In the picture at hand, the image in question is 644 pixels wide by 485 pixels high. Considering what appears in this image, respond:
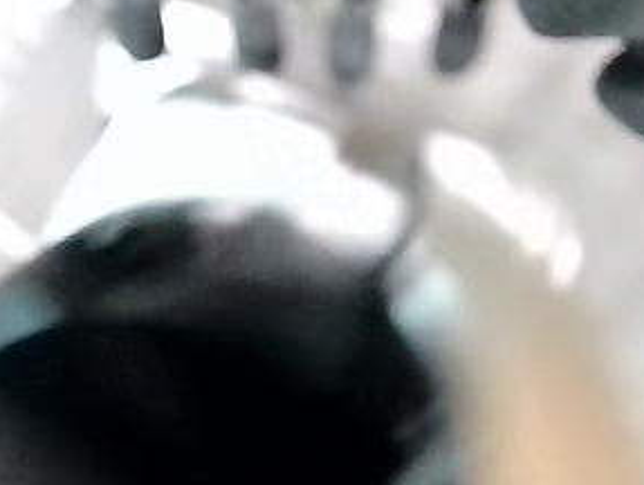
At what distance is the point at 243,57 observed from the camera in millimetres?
217

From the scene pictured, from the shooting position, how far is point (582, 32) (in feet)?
0.225

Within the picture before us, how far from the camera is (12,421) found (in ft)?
0.286

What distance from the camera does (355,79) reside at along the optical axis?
8.79 inches

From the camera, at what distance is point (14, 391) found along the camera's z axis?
12.1 cm

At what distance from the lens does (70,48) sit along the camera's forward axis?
58.5 cm

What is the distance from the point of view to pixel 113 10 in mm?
135

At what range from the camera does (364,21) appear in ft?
0.464

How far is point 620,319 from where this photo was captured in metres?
0.627
